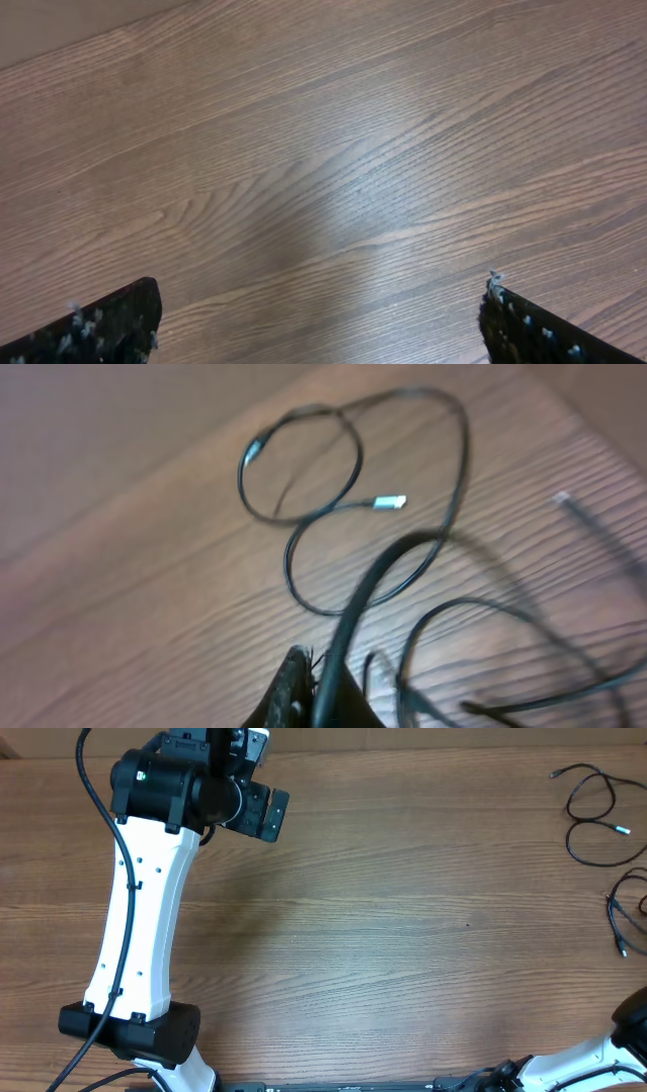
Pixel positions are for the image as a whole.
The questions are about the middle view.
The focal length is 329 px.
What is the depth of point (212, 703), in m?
0.327
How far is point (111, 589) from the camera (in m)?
0.431
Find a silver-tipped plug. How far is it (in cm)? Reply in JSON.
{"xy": [389, 502], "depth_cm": 32.7}
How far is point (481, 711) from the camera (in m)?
0.248
